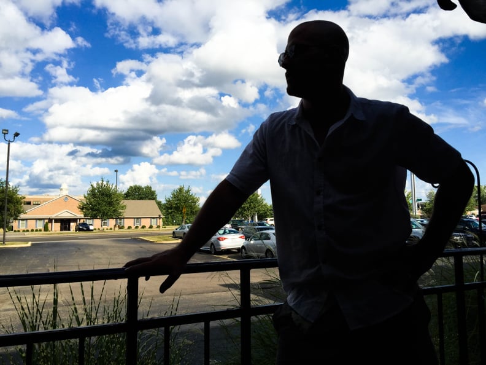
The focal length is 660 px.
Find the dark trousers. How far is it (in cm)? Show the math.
Position in the image: (356, 343)
Endpoints: (278, 341), (430, 339)
Size in the image = √((430 - 278)² + (341 - 339)²) = 152 px
Real size ≈ 41.0 cm
Depth = focal length × real size / size in the image = 660 × 41.0 / 152 = 178.0 cm
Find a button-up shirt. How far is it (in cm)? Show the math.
Position in the image: (344, 203)
Endpoints: (350, 90), (350, 326)
Size in the image = 326 - 90 = 236 px
Real size ≈ 65.0 cm
Depth = focal length × real size / size in the image = 660 × 65.0 / 236 = 181.8 cm
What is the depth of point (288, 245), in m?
1.852
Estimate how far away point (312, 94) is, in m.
1.852
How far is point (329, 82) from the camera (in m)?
1.837
